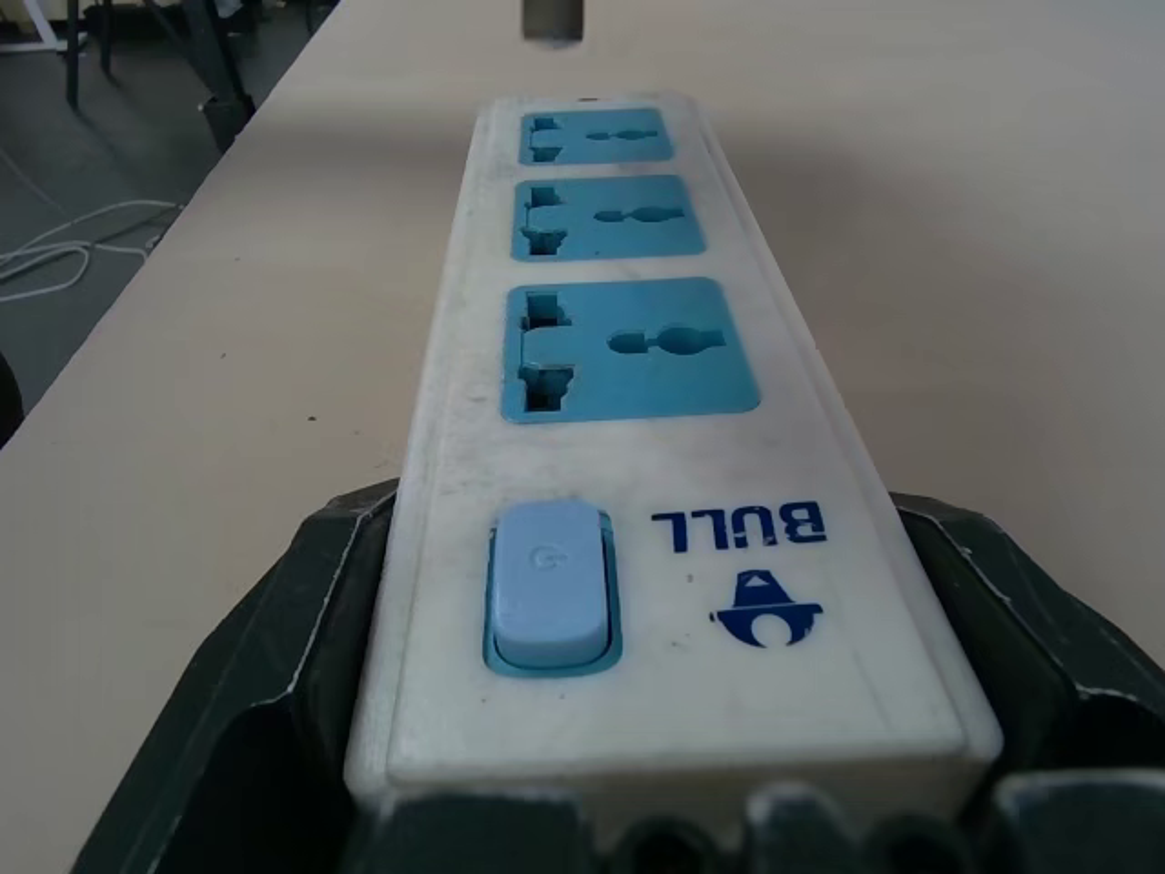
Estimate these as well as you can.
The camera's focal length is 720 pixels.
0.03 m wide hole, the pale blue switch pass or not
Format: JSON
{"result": true}
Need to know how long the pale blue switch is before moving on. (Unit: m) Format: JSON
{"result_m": 0.017}
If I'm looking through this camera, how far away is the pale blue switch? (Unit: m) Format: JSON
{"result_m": 0.067}
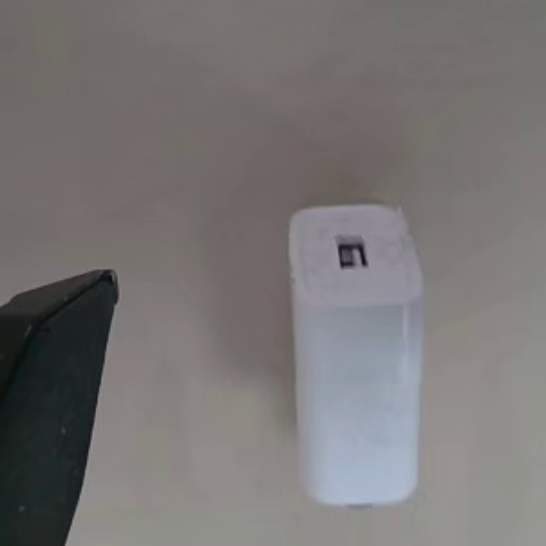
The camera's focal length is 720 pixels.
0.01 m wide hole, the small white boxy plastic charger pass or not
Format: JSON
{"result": false}
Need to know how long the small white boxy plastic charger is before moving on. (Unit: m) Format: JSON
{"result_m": 0.055}
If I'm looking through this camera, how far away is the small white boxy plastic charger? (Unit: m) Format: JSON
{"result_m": 0.118}
